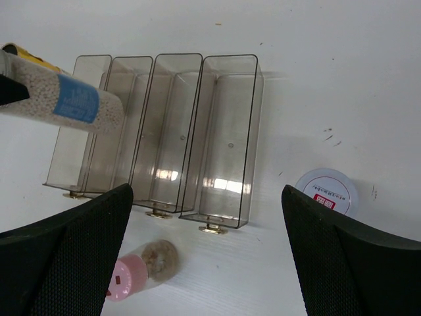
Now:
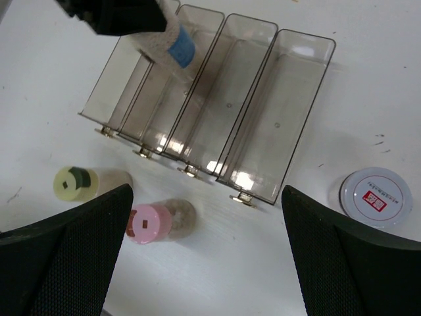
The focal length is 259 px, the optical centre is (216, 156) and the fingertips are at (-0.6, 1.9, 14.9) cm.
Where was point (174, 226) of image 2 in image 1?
[158, 269]
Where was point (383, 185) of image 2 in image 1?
[327, 185]
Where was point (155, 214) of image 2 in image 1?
[125, 268]
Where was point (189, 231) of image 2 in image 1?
[173, 270]
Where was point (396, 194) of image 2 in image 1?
[342, 191]
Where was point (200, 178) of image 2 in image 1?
[170, 216]
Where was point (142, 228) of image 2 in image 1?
[116, 284]
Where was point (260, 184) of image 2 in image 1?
[228, 207]
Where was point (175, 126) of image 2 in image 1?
[133, 169]
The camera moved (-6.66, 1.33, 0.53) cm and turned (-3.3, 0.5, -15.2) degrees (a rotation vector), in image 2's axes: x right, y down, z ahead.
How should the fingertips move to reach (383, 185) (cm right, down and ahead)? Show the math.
In image 1: (327, 185)
Lens distortion: small
Without the rotation = (327, 185) rotated by (3.3, -0.5, 15.2) degrees = (314, 197)
Shift in x = 314 - 383 = -69 px
Pixels from centre = 314 - 216 = 98 px
Depth = (focal length * move right - pixels from centre * move ahead) / shift = (259 * (-6.66) - 98 * 0.53) / (-69) = (-1724.94 - 51.94) / (-69) = -1776.88 / (-69) = 25.8 cm
Right of the camera: about 16.9 cm
Down from the camera: about 2.9 cm
From the fingertips = (right, down, depth) - fingertips = (16.9, 2.9, 25.8) - (-0.6, 1.9, 14.9) = (17.5, 1.0, 10.9) cm
Would closing now pinch that exact spot? no
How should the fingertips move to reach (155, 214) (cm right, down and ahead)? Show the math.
In image 1: (125, 268)
Lens distortion: small
Without the rotation = (125, 268) rotated by (3.3, -0.5, 15.2) degrees = (100, 224)
Shift in x = 100 - 155 = -55 px
Pixels from centre = 100 - 216 = -116 px
Depth = (focal length * move right - pixels from centre * move ahead) / shift = (259 * (-6.66) - (-116) * 0.53) / (-55) = (-1724.94 - (-61.48)) / (-55) = -1663.46 / (-55) = 30.2 cm
Right of the camera = (x - centre x) * depth / focal length = (155 - 216) * 30.2 / 259 = -7.1 cm
Down from the camera = (y - centre y) * depth / focal length = (214 - 156) * 30.2 / 259 = 6.8 cm
From the fingertips = (right, down, depth) - fingertips = (-7.1, 6.8, 30.2) - (-0.6, 1.9, 14.9) = (-6.5, 4.9, 15.3) cm
Would closing now pinch that exact spot? no
